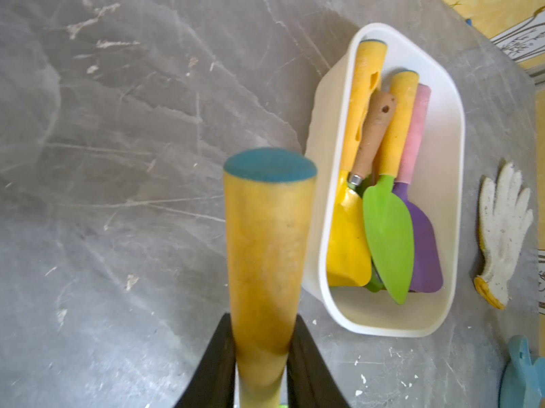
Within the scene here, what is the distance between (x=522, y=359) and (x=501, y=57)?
49.1 cm

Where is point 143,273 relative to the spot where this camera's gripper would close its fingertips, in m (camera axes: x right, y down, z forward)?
(-0.091, 0.001, 0.070)

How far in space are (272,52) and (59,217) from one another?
225 millimetres

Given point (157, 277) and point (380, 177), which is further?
point (380, 177)

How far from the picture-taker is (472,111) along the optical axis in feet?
1.31

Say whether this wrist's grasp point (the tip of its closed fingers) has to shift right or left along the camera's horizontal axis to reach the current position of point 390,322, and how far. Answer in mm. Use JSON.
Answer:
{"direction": "right", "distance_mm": 105}

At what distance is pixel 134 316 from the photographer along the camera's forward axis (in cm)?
16.3

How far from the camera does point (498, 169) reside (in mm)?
429

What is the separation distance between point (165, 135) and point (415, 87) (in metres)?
0.24

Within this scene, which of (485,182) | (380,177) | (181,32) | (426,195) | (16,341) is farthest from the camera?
(485,182)

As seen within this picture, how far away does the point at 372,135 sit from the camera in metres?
0.22

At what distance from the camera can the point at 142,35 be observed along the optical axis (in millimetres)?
172

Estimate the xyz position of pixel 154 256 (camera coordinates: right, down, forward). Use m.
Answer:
(-0.091, 0.038, 0.171)

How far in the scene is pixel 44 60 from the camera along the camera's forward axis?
5.62 inches

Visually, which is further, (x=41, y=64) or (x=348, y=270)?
(x=348, y=270)

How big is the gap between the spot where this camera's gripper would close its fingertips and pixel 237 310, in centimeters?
3.5

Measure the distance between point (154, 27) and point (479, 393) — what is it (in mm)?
593

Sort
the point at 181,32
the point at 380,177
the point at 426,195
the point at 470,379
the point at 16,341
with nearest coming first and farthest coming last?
1. the point at 16,341
2. the point at 181,32
3. the point at 380,177
4. the point at 426,195
5. the point at 470,379

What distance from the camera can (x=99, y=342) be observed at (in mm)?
153

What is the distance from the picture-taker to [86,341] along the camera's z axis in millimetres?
149

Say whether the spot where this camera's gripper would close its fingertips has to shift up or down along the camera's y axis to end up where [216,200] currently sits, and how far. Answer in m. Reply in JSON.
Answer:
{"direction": "up", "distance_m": 0.051}

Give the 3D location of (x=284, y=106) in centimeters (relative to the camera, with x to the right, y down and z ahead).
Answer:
(1.1, -9.3, 23.0)

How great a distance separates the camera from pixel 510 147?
0.46 metres

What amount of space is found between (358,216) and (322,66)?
161mm

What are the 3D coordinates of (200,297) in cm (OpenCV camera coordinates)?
(-6.0, 7.2, 18.6)

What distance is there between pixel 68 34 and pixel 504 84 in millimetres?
671

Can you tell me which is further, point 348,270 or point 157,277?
point 348,270
